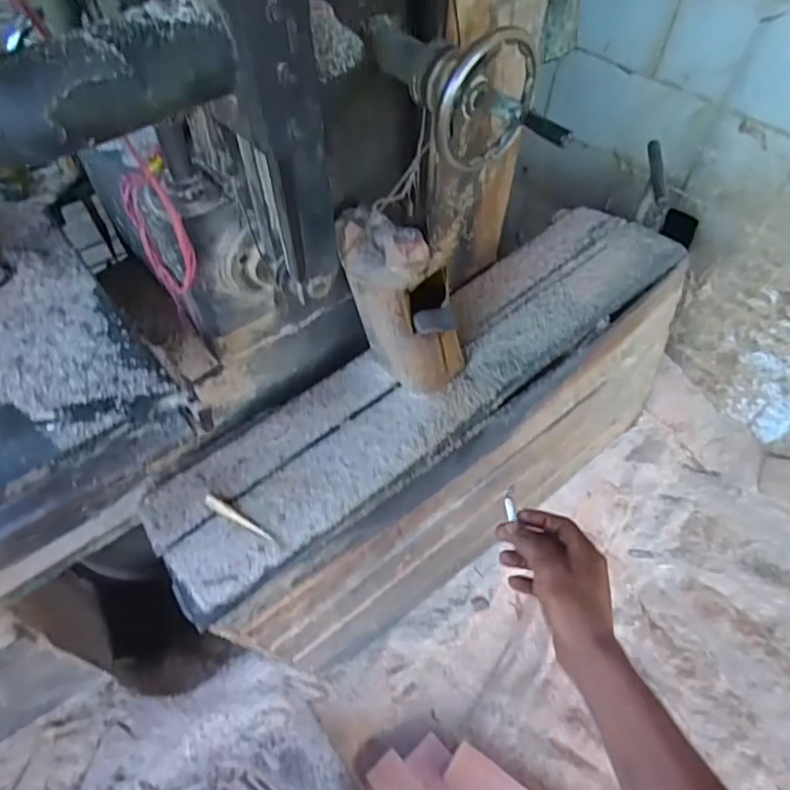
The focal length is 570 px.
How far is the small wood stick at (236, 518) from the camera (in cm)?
89.3
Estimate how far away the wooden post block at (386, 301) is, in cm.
92.4
